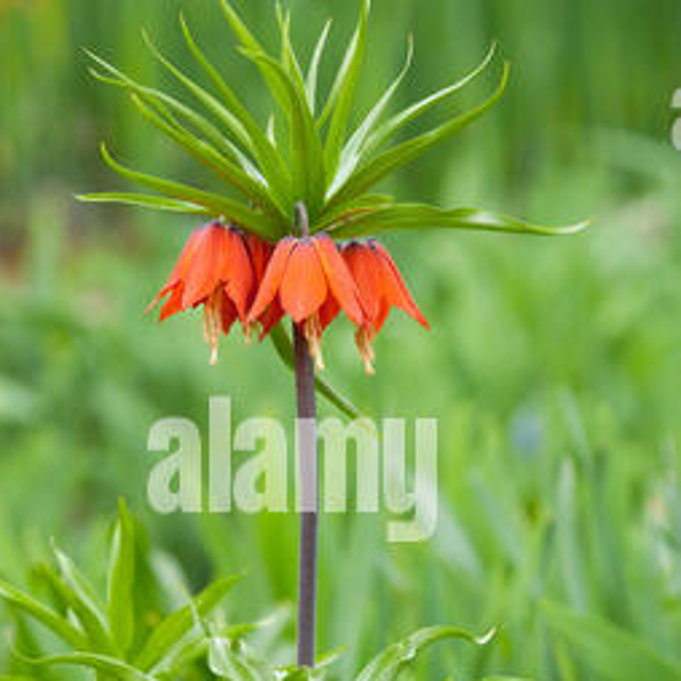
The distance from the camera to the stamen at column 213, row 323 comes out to 139cm.
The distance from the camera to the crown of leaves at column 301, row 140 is 135cm.
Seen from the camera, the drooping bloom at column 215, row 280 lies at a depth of 135cm.
